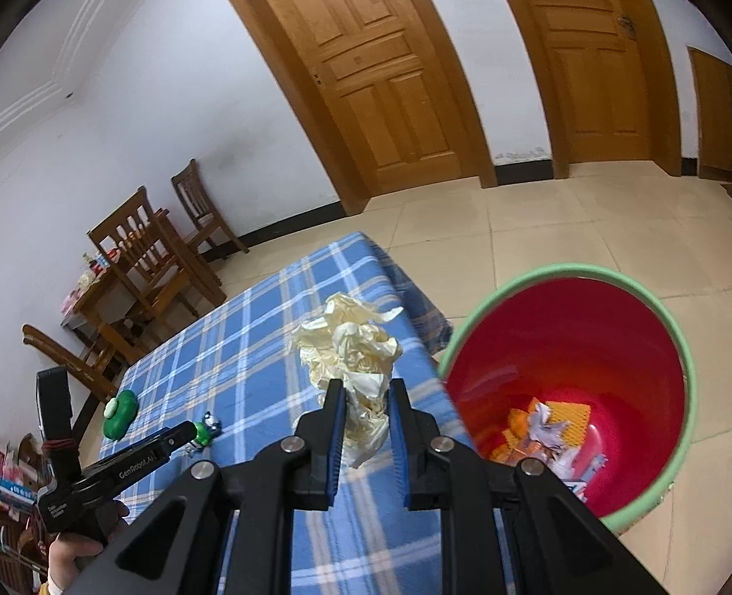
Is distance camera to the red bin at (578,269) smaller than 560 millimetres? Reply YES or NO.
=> YES
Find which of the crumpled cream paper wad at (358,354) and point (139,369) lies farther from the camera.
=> point (139,369)
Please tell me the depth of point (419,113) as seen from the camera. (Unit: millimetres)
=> approximately 1546 millimetres
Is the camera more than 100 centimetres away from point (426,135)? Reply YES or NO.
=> YES
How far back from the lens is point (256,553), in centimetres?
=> approximately 4 centimetres
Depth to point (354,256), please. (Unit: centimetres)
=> approximately 39 centimetres
